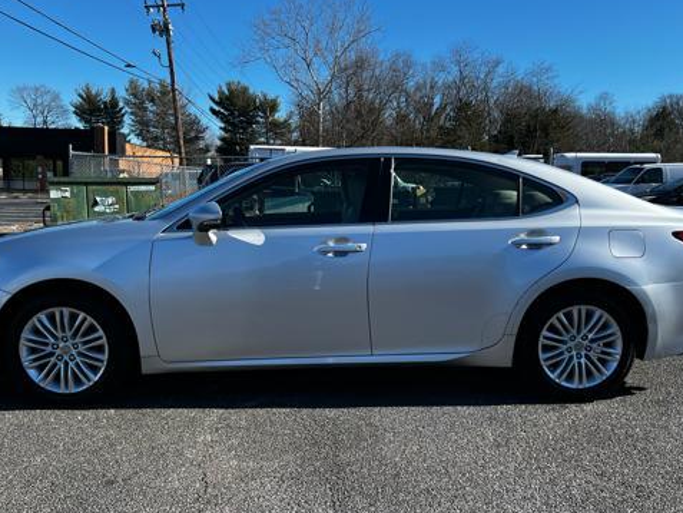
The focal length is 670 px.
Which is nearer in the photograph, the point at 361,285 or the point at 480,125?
the point at 361,285

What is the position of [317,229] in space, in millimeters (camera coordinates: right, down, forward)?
(-153, -165, 4174)

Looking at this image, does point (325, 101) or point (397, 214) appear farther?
point (325, 101)

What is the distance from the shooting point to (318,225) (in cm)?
422

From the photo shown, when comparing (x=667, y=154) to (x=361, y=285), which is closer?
(x=361, y=285)

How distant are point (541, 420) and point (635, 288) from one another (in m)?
1.03

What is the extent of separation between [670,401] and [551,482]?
1.60 m

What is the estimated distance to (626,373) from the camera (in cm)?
437

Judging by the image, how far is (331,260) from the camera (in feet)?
13.5

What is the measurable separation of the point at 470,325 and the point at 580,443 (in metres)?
0.94

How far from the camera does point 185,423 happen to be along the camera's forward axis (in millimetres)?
3980

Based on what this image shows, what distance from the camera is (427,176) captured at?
4.36 meters

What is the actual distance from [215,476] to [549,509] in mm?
1605

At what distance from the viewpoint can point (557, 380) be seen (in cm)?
432

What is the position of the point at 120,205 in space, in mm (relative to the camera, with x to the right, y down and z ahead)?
(-4678, -1076, 14095)

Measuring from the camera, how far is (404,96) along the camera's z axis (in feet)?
151

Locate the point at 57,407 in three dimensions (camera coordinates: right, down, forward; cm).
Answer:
(-182, 97, 421)

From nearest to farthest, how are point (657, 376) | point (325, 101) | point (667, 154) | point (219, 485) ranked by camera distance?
point (219, 485) < point (657, 376) < point (325, 101) < point (667, 154)

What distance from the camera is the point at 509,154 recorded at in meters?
4.74

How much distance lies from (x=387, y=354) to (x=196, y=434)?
128cm

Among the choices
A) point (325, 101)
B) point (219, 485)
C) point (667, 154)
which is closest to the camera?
point (219, 485)

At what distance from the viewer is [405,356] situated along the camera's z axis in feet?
14.0

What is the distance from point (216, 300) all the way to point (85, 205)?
10728 millimetres
